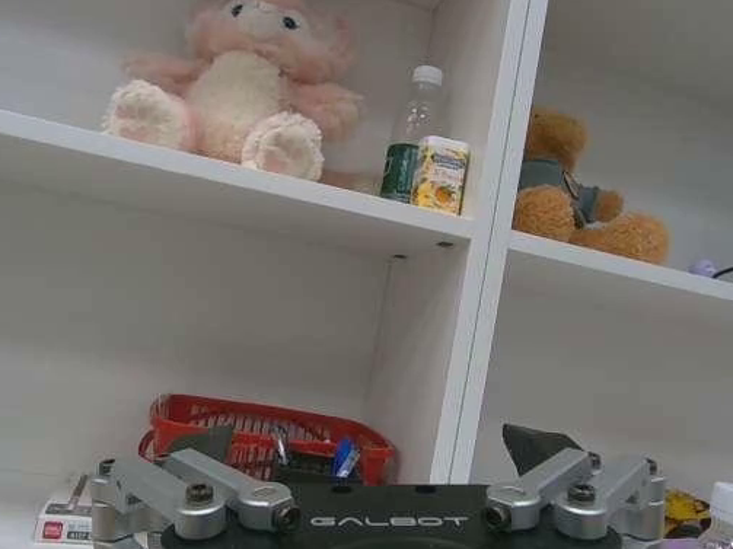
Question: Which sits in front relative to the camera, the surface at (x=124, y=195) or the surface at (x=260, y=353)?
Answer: surface at (x=124, y=195)

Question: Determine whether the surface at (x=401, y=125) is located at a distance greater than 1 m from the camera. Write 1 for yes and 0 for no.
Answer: 0

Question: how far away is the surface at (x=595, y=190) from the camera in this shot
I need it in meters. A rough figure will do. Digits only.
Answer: 0.74

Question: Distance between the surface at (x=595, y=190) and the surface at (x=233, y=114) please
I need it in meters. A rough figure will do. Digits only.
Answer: 0.46

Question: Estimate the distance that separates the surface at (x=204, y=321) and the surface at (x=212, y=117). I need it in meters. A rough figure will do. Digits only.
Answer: 0.25

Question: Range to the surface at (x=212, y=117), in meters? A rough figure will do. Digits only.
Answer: 0.57

